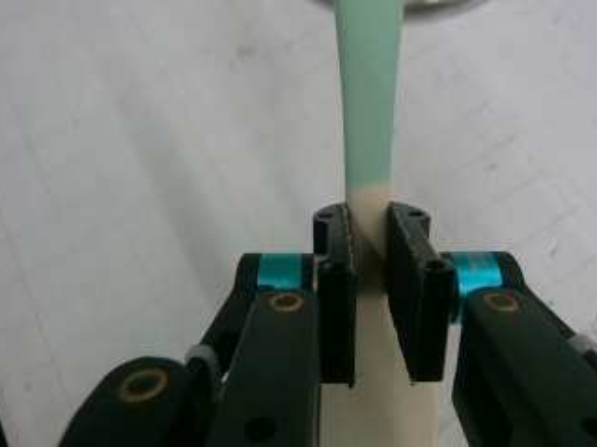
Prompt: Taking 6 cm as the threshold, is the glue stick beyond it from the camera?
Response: Not in frame.

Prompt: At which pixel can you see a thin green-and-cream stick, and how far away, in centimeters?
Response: (x=370, y=112), 9.5 cm

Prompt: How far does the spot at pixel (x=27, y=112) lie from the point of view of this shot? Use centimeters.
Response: About 20.8 cm.

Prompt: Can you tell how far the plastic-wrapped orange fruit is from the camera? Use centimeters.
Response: Can't see any plastic-wrapped orange fruit.

